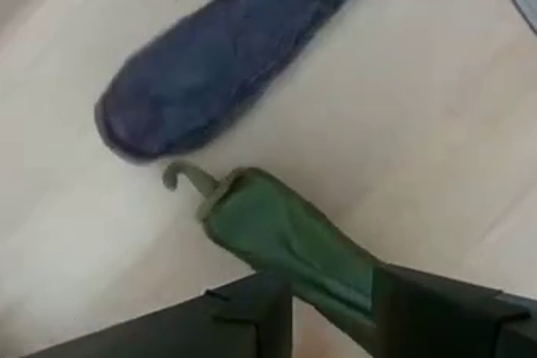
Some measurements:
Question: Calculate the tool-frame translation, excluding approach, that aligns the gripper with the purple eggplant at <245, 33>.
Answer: 2.4 cm to the left, then 5.0 cm up

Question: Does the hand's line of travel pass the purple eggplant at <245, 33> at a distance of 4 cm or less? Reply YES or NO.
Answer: NO

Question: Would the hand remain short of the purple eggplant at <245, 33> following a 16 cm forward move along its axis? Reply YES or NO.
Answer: NO

